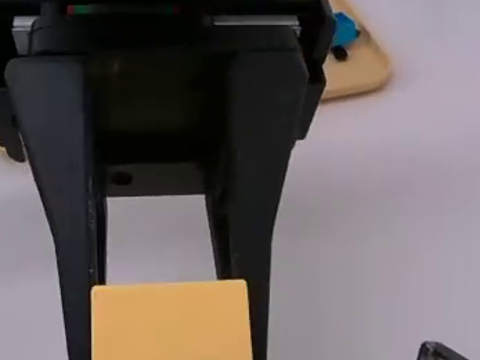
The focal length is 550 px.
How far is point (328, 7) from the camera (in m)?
0.15
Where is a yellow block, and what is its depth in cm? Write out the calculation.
Location: (173, 331)
Edges: (91, 333), (249, 333)
Apparent size = 249 − 91 = 158 px
Real size ≈ 3.2 cm
Depth = focal length × real size / apparent size = 550 × 3.2 / 158 = 11.1 cm
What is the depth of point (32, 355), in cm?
33.5
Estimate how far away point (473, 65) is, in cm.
47.8
